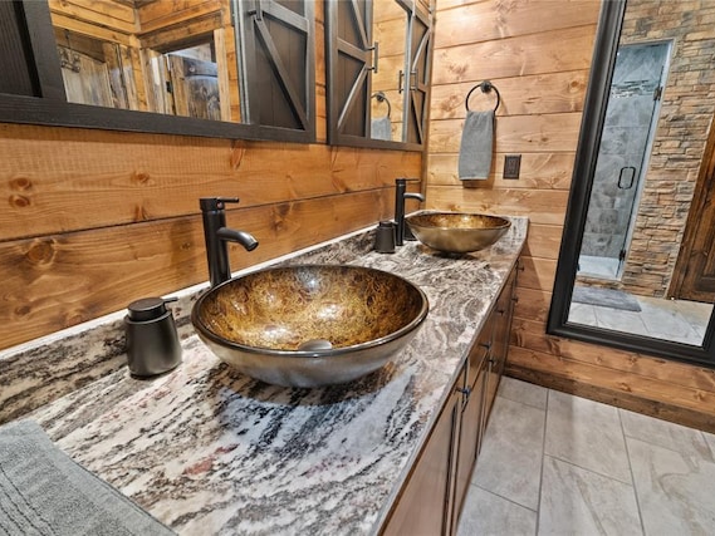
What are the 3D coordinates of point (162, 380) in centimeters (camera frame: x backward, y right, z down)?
(-60, -33, 19)

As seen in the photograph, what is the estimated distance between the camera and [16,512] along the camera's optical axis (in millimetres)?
353

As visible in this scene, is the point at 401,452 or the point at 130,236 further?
the point at 130,236

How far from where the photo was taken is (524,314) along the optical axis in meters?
1.96

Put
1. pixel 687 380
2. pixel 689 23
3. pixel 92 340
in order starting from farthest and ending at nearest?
pixel 689 23 > pixel 687 380 > pixel 92 340

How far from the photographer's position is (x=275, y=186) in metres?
0.98

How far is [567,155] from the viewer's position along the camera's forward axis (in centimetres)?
167

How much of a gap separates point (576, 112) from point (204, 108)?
159cm

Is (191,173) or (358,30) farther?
(358,30)

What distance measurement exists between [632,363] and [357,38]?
6.33 feet

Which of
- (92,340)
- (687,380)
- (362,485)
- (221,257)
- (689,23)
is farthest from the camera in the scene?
(689,23)

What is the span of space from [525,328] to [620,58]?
2.88m

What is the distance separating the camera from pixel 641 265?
3.01 meters

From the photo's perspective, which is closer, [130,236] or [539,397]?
[130,236]

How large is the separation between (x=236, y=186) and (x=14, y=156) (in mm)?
416

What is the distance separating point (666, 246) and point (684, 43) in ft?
4.88

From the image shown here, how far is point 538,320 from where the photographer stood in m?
1.94

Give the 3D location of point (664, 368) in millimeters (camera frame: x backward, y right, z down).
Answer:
(-1725, 1450, 476)

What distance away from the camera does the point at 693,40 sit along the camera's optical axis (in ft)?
8.58

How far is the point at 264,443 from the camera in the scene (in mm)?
466

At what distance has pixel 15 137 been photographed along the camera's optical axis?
1.63 ft

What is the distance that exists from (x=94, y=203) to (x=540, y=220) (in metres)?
1.81

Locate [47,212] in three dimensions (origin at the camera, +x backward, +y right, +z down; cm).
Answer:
(-54, -48, -8)
